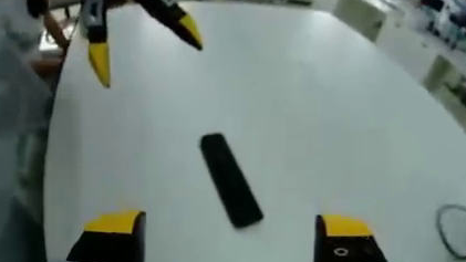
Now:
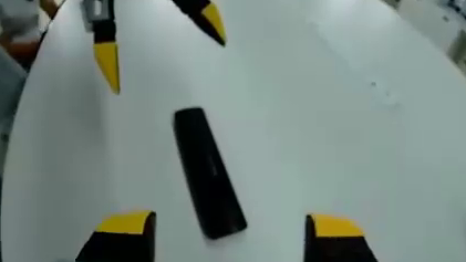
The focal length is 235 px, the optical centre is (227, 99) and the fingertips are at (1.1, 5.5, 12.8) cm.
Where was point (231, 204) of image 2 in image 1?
[249, 201]
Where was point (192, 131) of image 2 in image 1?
[216, 150]
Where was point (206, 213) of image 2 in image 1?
[232, 208]
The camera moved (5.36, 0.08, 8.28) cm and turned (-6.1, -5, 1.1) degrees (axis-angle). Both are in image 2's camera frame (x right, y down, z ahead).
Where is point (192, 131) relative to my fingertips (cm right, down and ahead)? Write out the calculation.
In image 1: (216, 150)
Lens distortion: small
With the camera's turn undone = (216, 150) rotated by (6.1, 5, -1.1) degrees = (237, 124)
Disparity in x = 237 - 192 = 45 px
Pixels from centre = 237 - 227 = 10 px
Depth = (focal length * move right - pixels from centre * move ahead) / disparity = (235 * 5.36 - 10 * 8.28) / 45 = (1259.6 - 82.8) / 45 = 1176.8 / 45 = 26.2 cm
Right of the camera = (x - centre x) * depth / focal length = (192 - 227) * 26.2 / 235 = -3.9 cm
Down from the camera = (y - centre y) * depth / focal length = (131 - 99) * 26.2 / 235 = 3.6 cm
From the fingertips = (right, down, depth) - fingertips = (-3.9, 3.6, 26.2) - (1.1, 5.5, 12.8) = (-5.0, -1.9, 13.4) cm
Would the fingertips close on that exact spot? no
